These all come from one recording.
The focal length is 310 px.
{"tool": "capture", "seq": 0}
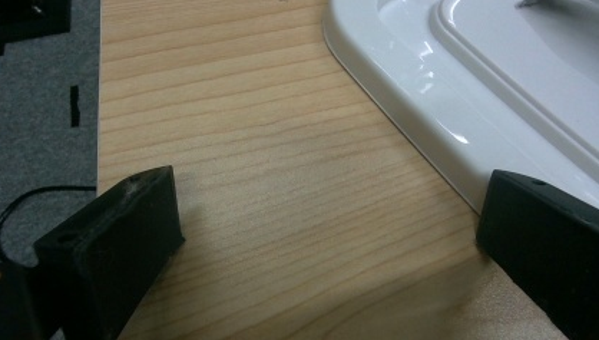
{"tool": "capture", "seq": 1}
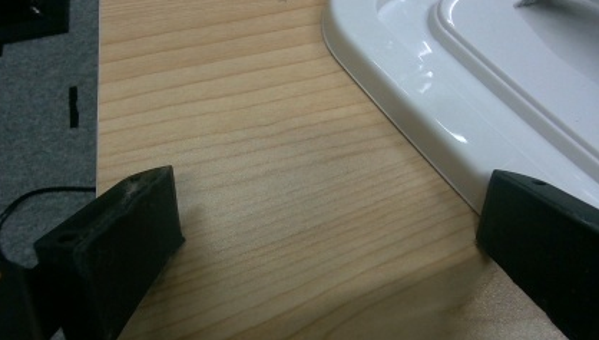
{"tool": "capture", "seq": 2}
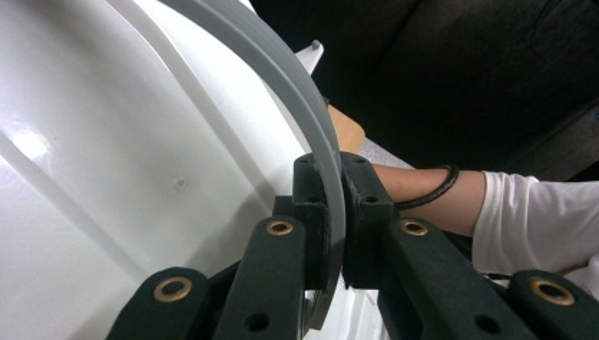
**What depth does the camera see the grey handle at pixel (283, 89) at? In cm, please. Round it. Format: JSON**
{"answer_cm": 7}

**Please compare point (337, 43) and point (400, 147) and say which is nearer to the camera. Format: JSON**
{"answer": "point (337, 43)"}

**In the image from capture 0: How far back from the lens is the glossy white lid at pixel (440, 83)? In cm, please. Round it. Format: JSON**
{"answer_cm": 11}

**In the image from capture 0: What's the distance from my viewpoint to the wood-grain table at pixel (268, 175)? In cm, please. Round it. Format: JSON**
{"answer_cm": 11}

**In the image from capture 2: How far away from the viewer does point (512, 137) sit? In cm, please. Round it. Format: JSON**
{"answer_cm": 115}

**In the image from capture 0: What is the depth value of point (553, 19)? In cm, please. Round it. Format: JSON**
{"answer_cm": 13}

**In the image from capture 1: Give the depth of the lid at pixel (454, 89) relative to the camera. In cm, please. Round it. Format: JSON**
{"answer_cm": 11}

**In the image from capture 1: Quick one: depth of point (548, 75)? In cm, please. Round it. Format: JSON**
{"answer_cm": 12}

